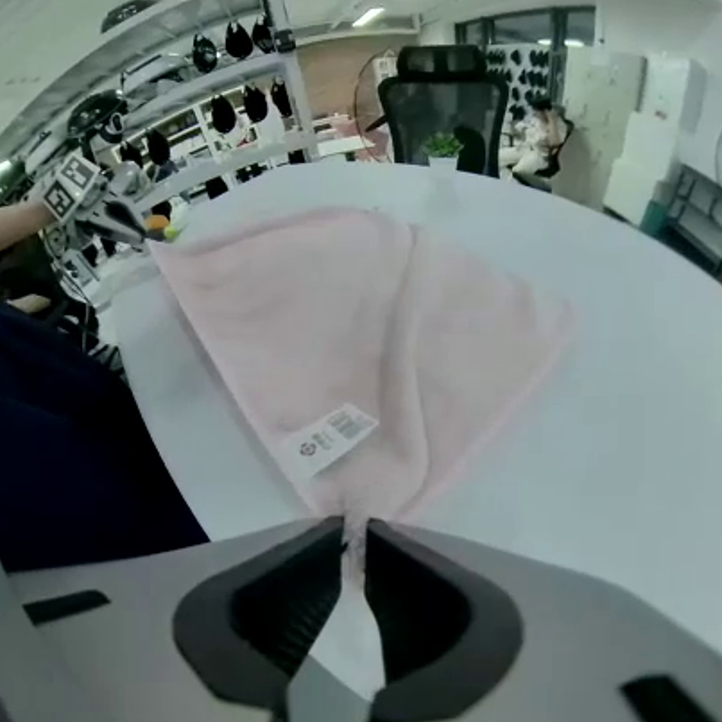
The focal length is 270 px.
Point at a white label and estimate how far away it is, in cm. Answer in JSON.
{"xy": [318, 445], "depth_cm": 18.7}
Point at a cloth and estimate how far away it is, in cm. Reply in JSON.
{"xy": [318, 310], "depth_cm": 25.4}
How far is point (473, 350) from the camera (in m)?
0.208
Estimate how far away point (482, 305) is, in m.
0.232
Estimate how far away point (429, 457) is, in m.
0.168
